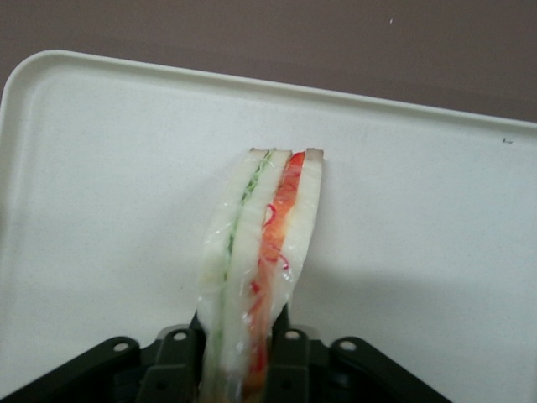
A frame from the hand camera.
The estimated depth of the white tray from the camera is 20.8 centimetres.
